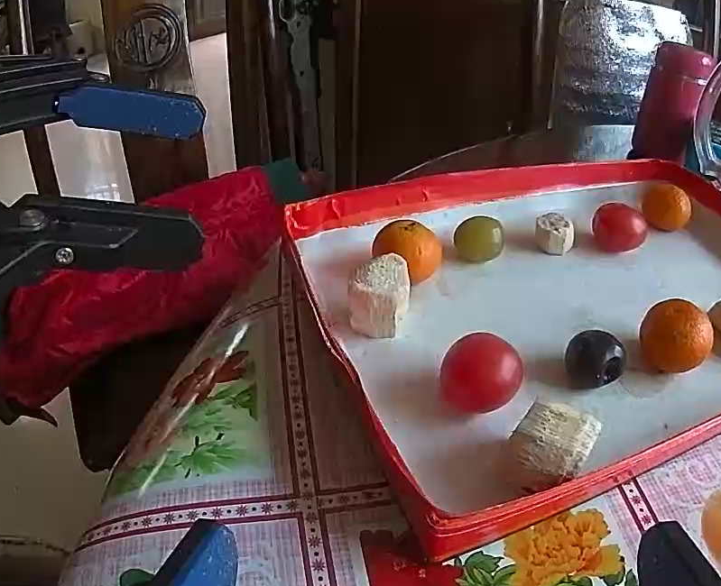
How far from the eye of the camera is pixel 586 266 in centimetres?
30.2

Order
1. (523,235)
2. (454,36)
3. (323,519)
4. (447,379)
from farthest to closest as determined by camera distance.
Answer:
1. (454,36)
2. (523,235)
3. (447,379)
4. (323,519)

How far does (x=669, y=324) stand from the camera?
0.731ft

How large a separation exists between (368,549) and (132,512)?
0.092m

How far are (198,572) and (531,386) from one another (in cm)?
17.4

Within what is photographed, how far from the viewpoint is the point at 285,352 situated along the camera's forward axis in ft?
0.823

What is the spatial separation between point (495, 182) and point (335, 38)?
998 mm

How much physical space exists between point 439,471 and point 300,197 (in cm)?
61.8

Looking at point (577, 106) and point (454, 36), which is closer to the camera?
point (577, 106)

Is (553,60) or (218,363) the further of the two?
(553,60)

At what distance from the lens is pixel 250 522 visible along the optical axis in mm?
182

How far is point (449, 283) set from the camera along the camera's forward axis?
286mm

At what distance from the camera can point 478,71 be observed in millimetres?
1182

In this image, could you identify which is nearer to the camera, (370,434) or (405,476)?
(405,476)

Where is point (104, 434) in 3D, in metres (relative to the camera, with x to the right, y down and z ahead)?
(-0.285, 0.144, 0.549)

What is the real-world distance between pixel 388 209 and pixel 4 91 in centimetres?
21.7

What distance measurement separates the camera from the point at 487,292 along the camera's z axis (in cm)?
28.2

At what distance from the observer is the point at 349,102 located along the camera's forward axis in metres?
1.259

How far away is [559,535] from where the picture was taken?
0.174 metres

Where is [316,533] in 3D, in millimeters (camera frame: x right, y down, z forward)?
(-17, 82, 179)

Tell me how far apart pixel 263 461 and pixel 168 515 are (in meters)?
0.043

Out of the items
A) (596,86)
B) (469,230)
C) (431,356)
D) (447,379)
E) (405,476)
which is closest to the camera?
(405,476)

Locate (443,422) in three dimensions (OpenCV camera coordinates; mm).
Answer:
(33, 51, 215)
